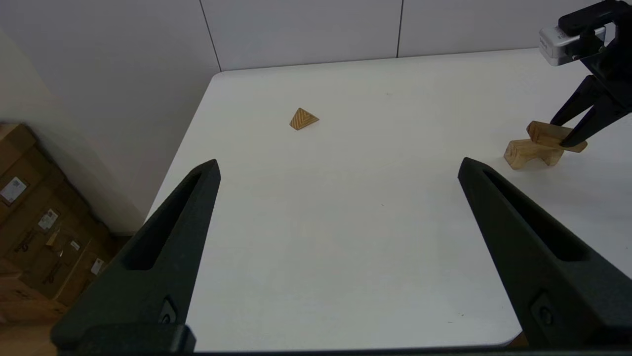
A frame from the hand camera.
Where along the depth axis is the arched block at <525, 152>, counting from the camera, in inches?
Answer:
Maybe 16.5 inches.
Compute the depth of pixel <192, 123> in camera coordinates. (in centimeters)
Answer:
Around 57.4 centimeters.
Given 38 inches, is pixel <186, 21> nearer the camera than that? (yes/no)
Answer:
yes
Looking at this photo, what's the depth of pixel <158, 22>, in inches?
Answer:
Depth: 25.5 inches.
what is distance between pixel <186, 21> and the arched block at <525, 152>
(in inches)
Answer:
Looks like 25.9 inches.
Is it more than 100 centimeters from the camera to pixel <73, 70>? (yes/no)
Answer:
no
